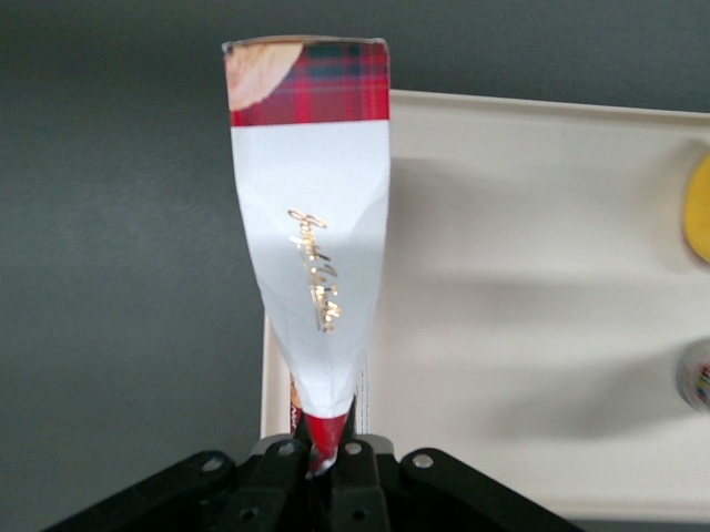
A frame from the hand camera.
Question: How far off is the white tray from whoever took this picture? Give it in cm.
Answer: 28.7 cm.

